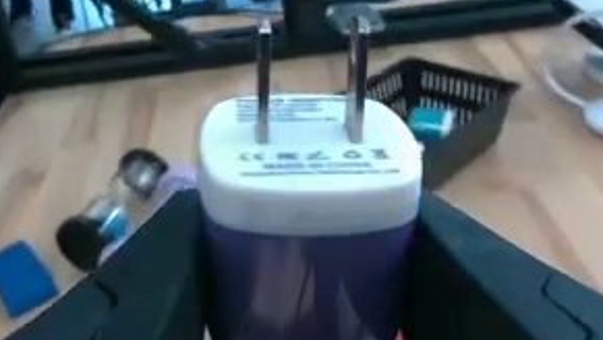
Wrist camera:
Prompt: How far away from the viewer does the purple-and-white plug adapter at pixel (311,241) sit, in cm? No need to be exact. Digits only.
Response: 9

Prompt: Depth of pixel (374,338) from the viewer, in cm? No need to be exact. Digits only.
Response: 10

Prompt: Let me know the depth of pixel (295,208). Measure in cm. No need to be exact. Digits only.
Response: 9

